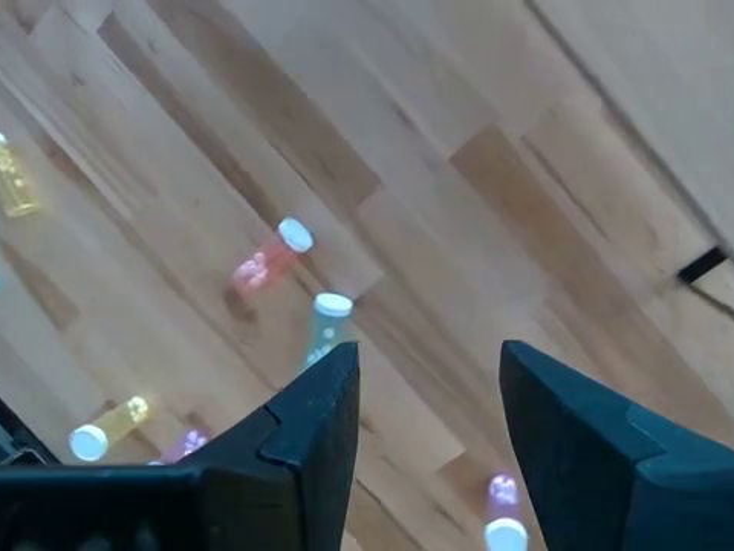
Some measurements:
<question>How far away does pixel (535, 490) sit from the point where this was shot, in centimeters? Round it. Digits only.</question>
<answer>9</answer>
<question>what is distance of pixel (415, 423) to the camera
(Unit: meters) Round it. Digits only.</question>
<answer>0.38</answer>
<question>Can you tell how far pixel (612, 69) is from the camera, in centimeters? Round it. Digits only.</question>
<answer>18</answer>
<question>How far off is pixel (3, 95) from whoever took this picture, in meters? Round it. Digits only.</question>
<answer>0.41</answer>
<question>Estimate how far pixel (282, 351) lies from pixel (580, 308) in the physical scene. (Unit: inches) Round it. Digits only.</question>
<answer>9</answer>
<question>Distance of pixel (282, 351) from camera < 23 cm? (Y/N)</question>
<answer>N</answer>
